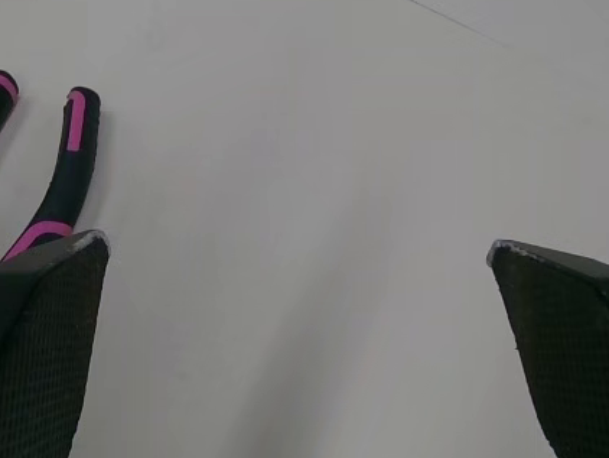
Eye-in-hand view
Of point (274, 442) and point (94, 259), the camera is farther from point (274, 442).
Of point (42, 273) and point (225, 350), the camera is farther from point (225, 350).
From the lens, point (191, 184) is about 21 cm away.
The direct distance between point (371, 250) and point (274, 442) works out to 8 cm.
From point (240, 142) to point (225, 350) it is 8 cm.
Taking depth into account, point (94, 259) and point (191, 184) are 12 cm apart.
